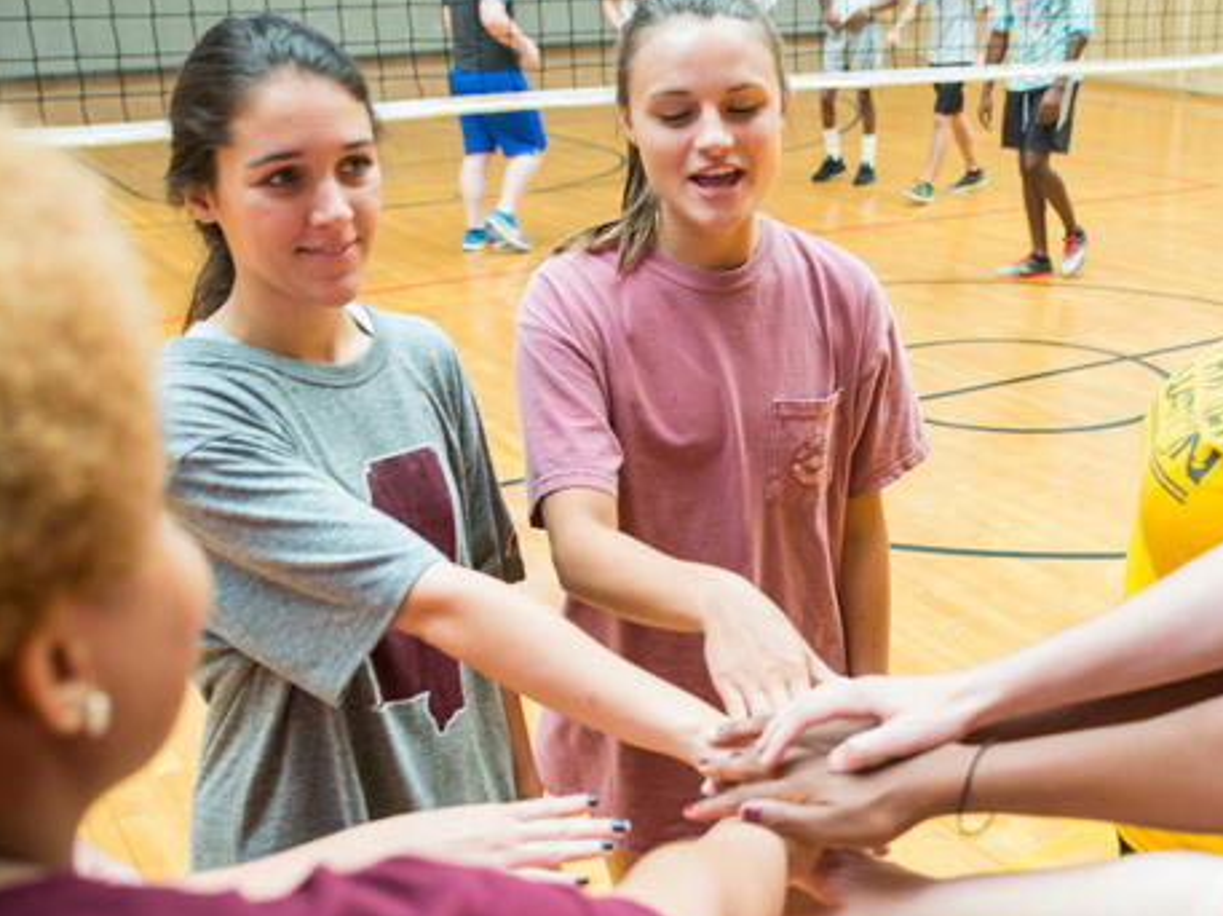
The distance between the lens and the girl in gray t-shirt at (343, 491) is 1.36 m.
The z-distance from the camera to point (630, 301) is 1.54 m.
From where the picture was taken, point (659, 338) is about 1.54 m away.
The distance between the camera and point (298, 534) comes out to 1.28 m.
The Euclidean distance from the girl in gray t-shirt at (343, 491) to point (630, 301) measures 0.32 m.
The range from the camera to point (801, 397) is 1.58 m.
Point (659, 338) lies at a distance from point (298, 534) of about 0.39 m.
